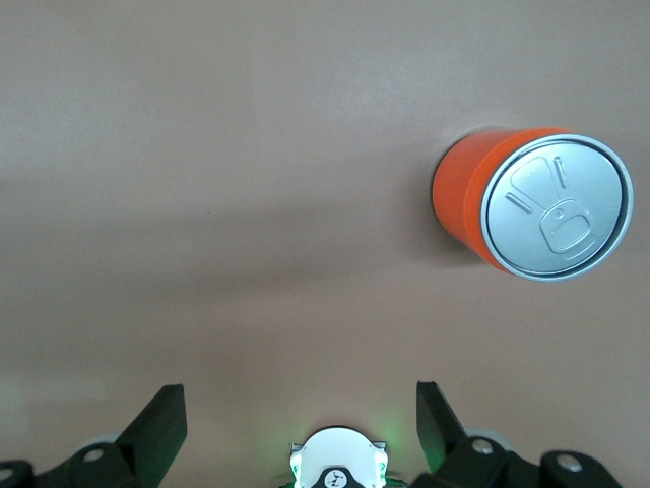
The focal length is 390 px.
the orange can at (529, 203) depth value: 42.1 cm
range to pixel (549, 214): 42.3 cm
pixel (591, 186) distance to camera: 41.5 cm
pixel (332, 333) distance to camera: 69.0 cm
real distance pixel (549, 214) to pixel (106, 461): 44.8 cm
distance to pixel (26, 299) minus distance to pixel (106, 461): 59.0 cm
depth reading for pixel (254, 452): 76.4 cm
